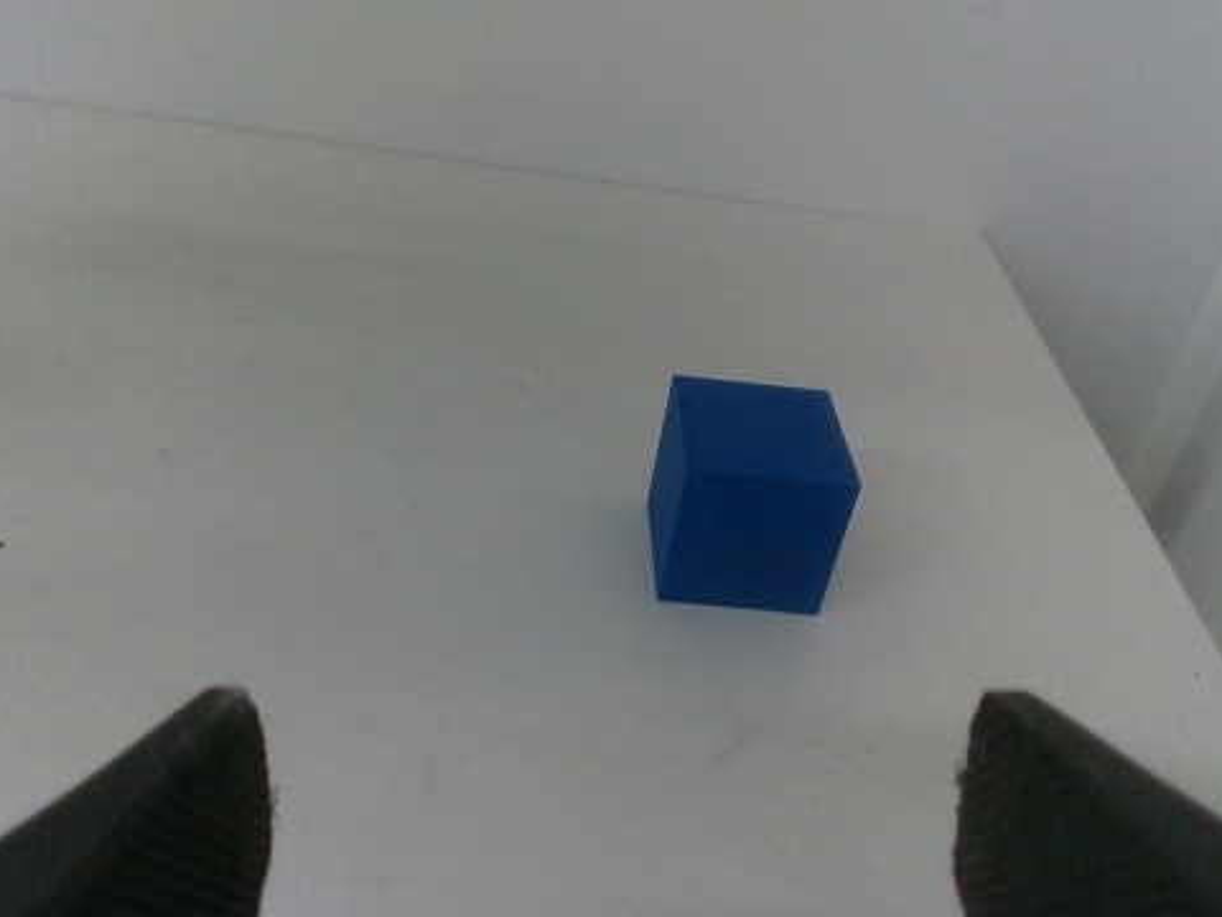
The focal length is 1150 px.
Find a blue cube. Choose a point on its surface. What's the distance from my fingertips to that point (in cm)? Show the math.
Where the fingertips would meet: pixel (625, 763), depth ~ 11.9 cm
Blue cube: pixel (754, 482), depth ~ 32.9 cm
Ahead = object depth - fingertip depth = 32.9 - 11.9 = 21.0 cm
Right of the fingertips ~ 4.9 cm
Down from the fingertips ~ -2.4 cm
Total distance = sqrt(ahead**2 + right**2 + down**2) = sqrt(21.0**2 + 4.9**2 + (-2.4)**2) = 21.7 cm
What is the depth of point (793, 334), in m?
0.515
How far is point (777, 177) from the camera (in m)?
0.624
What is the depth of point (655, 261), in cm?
55.9
